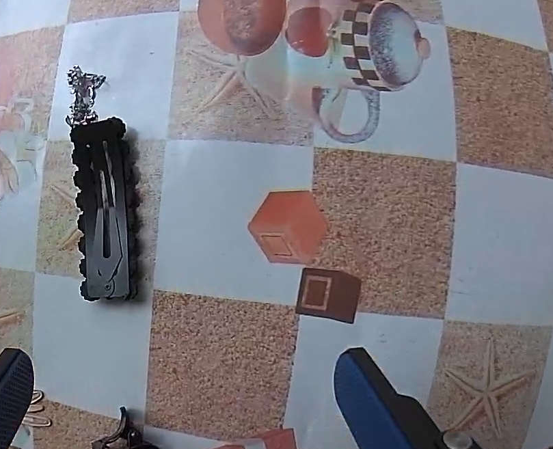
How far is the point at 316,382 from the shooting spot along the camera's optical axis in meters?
0.173

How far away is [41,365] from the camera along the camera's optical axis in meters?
0.179

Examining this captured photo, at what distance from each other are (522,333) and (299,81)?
15.3 cm

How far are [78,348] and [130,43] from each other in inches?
5.98

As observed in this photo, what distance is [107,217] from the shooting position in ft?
0.573

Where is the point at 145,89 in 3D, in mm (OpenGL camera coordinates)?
(-59, 64, -182)

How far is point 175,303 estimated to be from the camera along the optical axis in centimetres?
17.7

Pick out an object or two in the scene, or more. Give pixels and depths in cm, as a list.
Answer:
- long black barrette [104, 212]: 17.5 cm

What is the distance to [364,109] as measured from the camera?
0.579ft

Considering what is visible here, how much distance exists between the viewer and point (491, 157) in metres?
0.172

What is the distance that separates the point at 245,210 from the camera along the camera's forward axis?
0.177 metres

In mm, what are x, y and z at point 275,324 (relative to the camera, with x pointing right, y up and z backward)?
(0, -42, -175)

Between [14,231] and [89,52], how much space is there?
100 millimetres

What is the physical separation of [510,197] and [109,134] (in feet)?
0.601

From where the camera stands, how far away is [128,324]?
0.583 ft
